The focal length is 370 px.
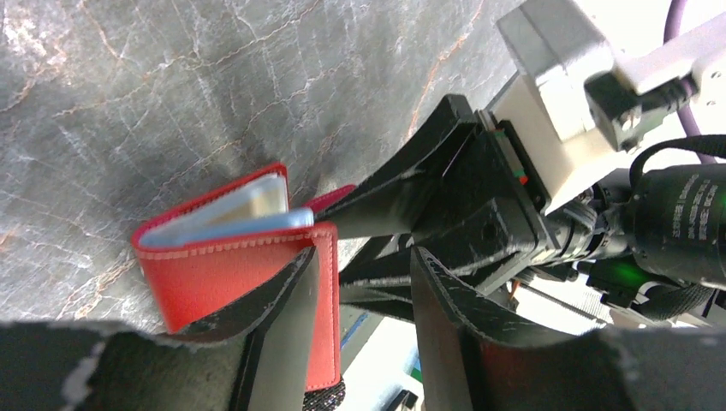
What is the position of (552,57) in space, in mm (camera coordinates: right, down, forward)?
(58, -48, 117)

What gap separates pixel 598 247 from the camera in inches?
7.75

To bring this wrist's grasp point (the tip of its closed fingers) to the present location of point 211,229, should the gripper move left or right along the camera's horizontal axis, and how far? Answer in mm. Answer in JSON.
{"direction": "left", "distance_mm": 63}

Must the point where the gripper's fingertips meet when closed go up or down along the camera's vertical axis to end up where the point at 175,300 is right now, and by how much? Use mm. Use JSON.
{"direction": "down", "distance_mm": 19}

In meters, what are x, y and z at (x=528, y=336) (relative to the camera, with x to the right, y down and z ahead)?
(0.027, 0.022, 0.063)

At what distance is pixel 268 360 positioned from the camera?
72mm

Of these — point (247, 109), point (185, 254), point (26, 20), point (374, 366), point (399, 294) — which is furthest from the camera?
point (374, 366)

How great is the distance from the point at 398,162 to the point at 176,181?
10.6cm

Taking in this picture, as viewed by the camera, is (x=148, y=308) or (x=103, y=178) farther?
(x=148, y=308)

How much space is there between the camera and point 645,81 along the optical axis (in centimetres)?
11.4

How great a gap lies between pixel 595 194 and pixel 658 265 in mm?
44

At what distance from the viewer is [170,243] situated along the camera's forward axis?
0.474 feet

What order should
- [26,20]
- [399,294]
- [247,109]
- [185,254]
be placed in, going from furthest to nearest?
[399,294]
[247,109]
[185,254]
[26,20]

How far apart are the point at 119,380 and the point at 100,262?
0.411 feet

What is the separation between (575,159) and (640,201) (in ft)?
0.21

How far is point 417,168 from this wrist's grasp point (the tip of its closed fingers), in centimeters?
6.3

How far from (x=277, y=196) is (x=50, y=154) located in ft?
0.30

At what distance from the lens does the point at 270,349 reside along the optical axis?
7.3 centimetres

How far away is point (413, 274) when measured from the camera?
0.458 feet

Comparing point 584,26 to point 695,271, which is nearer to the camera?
point 584,26

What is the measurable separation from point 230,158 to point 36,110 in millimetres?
71

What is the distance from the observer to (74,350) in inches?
1.25

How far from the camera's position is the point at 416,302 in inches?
5.04

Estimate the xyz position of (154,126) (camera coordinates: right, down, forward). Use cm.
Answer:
(-7.7, -2.9, 13.3)

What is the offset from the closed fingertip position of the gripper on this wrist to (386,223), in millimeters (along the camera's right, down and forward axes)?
(13, -9, 76)

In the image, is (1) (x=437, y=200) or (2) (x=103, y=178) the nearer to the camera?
(2) (x=103, y=178)

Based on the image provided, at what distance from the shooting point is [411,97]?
286 mm
